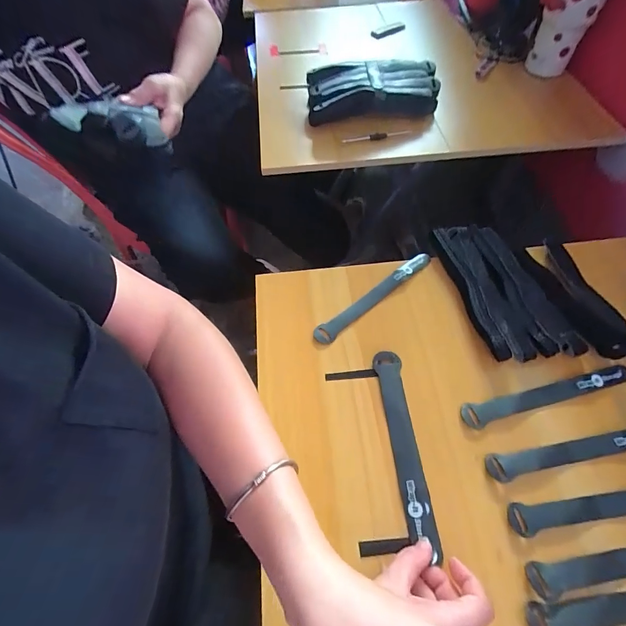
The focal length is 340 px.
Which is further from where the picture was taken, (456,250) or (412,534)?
(456,250)

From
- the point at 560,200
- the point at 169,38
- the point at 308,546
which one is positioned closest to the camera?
the point at 308,546

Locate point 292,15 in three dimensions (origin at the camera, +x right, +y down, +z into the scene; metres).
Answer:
(-0.077, -1.111, 1.285)

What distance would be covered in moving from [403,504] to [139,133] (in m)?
0.55

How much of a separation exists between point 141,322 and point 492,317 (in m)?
0.38

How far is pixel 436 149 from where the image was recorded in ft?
1.91

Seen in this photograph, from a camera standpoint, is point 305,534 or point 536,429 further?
point 536,429

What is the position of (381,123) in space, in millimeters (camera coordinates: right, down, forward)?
(125, -346, 630)

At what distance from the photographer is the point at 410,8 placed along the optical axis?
1043mm

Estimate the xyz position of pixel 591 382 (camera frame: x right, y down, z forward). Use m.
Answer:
(0.314, 0.078, 0.388)

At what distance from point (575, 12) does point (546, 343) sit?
0.78 meters

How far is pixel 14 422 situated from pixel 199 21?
3.274ft

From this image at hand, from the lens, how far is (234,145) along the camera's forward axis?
2.660ft

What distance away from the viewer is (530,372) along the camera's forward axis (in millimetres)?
395

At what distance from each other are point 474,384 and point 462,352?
0.130 feet

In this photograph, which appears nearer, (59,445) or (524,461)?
(59,445)

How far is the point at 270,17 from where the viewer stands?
145.1 centimetres

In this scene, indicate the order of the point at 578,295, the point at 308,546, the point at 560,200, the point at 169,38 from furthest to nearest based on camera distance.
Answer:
the point at 169,38 > the point at 560,200 > the point at 578,295 > the point at 308,546

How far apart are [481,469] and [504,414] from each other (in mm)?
68

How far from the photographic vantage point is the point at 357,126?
0.62 meters

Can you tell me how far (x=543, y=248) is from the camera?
1.667 feet

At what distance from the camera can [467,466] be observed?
0.34 m

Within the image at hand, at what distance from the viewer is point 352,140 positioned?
1.958ft
